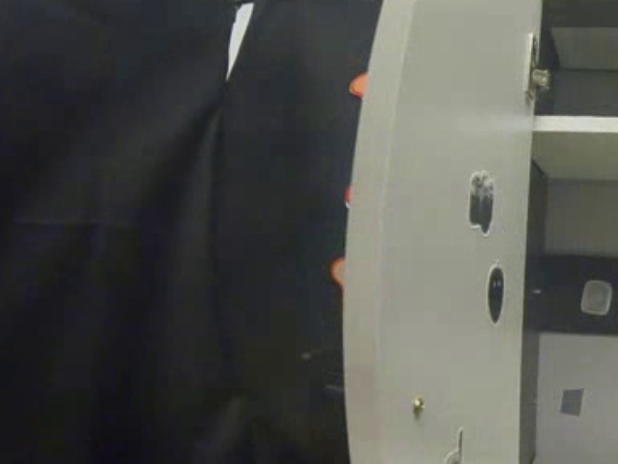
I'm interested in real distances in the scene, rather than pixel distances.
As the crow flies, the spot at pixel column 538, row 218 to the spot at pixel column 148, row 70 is 791 millimetres.
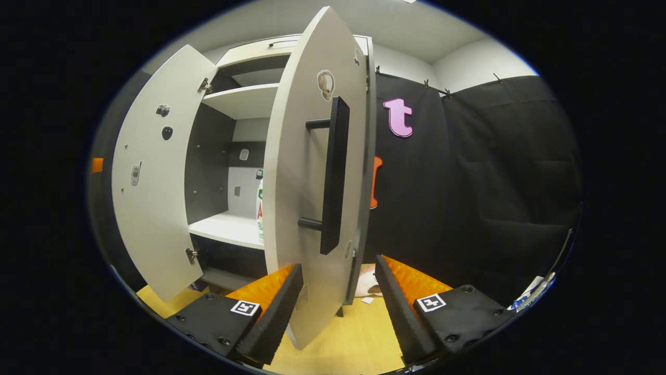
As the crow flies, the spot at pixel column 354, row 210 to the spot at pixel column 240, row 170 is 554 millimetres.
